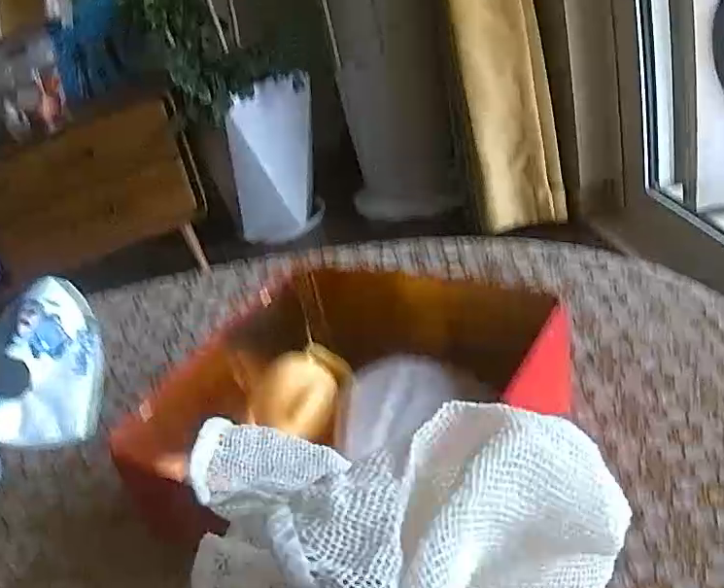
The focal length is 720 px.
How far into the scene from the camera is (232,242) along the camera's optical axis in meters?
1.895

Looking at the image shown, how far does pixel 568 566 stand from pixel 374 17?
1581 mm

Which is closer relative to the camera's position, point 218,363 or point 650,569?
point 650,569

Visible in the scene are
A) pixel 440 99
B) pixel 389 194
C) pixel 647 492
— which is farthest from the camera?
pixel 389 194

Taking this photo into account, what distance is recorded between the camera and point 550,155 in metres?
1.556

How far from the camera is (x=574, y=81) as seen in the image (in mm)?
1445

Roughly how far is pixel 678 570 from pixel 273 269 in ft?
1.393

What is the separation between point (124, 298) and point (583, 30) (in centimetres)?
114.4

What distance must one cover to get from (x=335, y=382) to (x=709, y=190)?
149.5 cm

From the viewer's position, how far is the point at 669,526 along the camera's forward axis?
30.1 centimetres

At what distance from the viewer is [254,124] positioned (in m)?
1.659

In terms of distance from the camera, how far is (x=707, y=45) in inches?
55.99

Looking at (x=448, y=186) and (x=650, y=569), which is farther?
(x=448, y=186)

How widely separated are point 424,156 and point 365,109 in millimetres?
182

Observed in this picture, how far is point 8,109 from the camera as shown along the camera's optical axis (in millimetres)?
1598

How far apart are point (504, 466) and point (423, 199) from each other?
167.9cm

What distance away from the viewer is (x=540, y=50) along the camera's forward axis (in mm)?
1451

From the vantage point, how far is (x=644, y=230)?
1477 millimetres

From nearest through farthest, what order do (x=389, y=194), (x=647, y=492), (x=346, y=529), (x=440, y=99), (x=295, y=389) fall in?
(x=346, y=529) < (x=647, y=492) < (x=295, y=389) < (x=440, y=99) < (x=389, y=194)

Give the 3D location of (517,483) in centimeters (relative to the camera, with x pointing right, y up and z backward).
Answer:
(2.9, -3.5, -12.8)

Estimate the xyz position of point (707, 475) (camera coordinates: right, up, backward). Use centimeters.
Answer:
(17.2, -8.5, -32.1)

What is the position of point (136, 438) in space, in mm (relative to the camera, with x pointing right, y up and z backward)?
(-118, -71, -358)

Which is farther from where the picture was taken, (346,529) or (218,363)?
(218,363)
